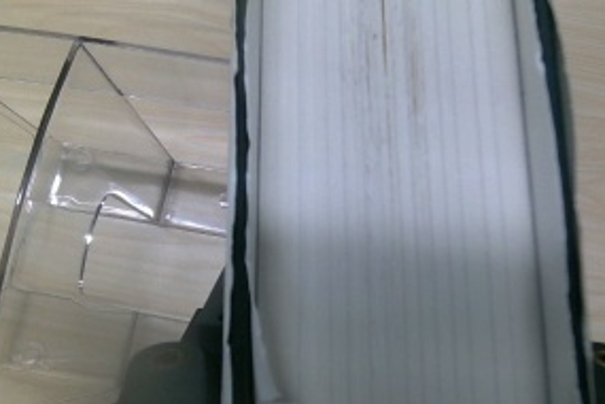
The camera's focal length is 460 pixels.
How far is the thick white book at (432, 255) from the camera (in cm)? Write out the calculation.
Actual span ≈ 4.9 cm
Edges: (230, 255), (576, 255)
Apparent span = 576 − 230 = 346 px
Distance = focal length × actual span / apparent span = 460 × 4.9 / 346 = 6.5 cm
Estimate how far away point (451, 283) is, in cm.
6.6
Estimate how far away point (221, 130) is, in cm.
29.8
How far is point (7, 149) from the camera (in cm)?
29.6
